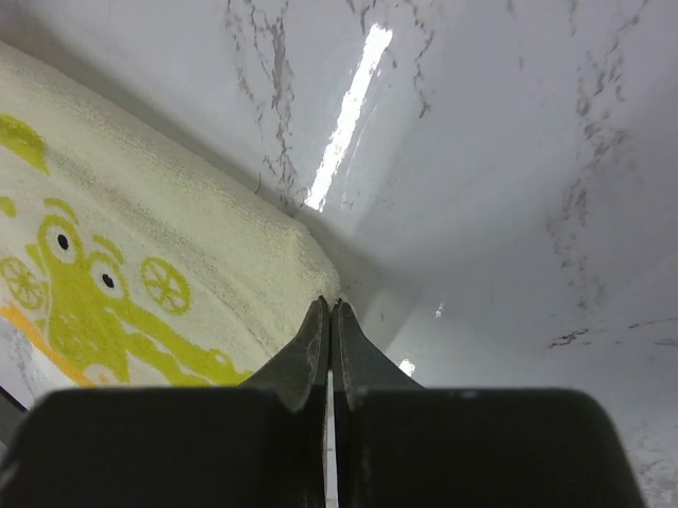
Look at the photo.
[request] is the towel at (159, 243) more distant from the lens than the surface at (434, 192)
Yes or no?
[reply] yes
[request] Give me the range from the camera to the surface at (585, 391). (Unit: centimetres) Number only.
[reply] 13.7
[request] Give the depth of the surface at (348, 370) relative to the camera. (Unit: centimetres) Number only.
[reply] 8.7
